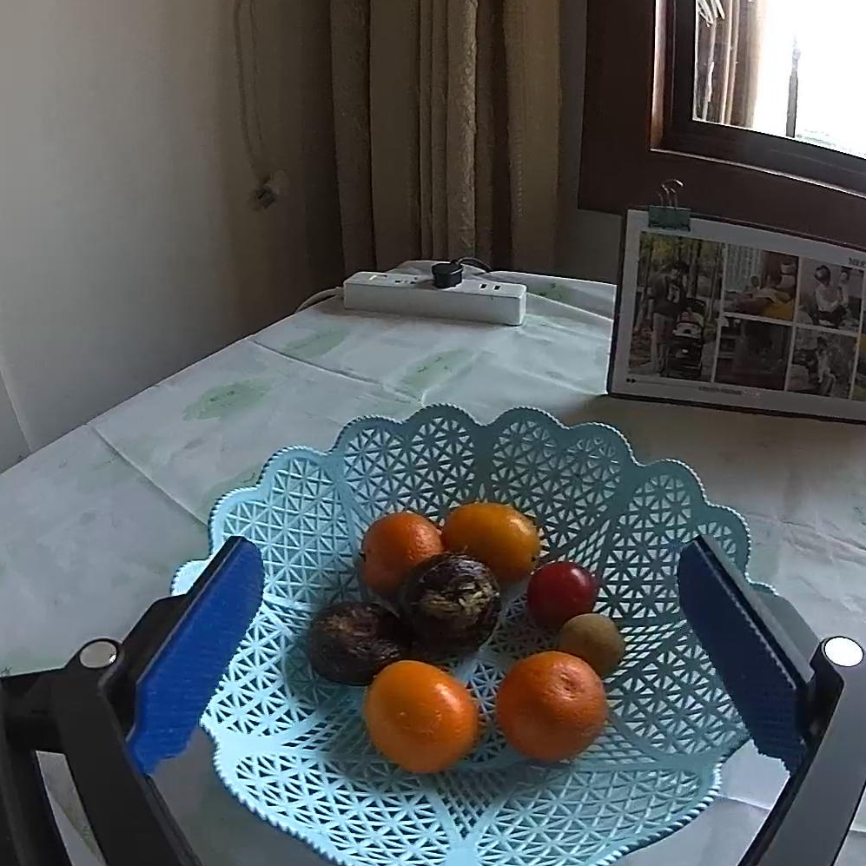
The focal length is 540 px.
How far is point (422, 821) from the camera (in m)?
0.125
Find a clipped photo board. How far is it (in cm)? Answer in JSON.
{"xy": [739, 317], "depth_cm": 36.7}
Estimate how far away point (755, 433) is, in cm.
35.2
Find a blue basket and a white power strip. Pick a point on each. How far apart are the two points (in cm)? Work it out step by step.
Blue basket: pixel (503, 819), depth ≈ 12.8 cm
White power strip: pixel (483, 301), depth ≈ 51.0 cm
Offset in the image plane ≈ 22.3 cm
Depth offset = 51.0 - 12.8 = 38.2 cm
Straight-line distance = √(offset in the image plane² + depth offset²) = √(22.3² + 38.2²) = 44.2 cm
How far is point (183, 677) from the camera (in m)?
0.072
